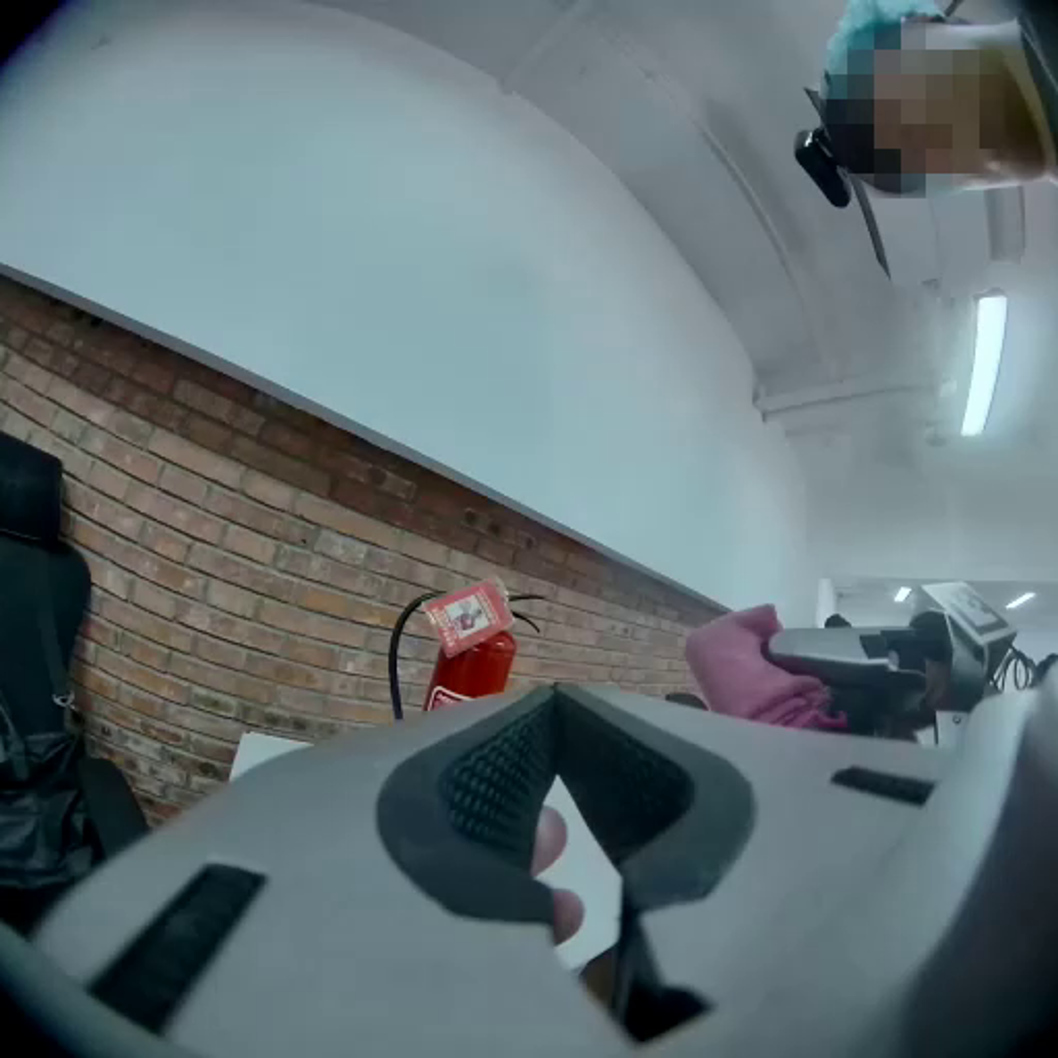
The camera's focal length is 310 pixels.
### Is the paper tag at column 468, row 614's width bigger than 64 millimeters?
yes

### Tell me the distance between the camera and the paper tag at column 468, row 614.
480 millimeters

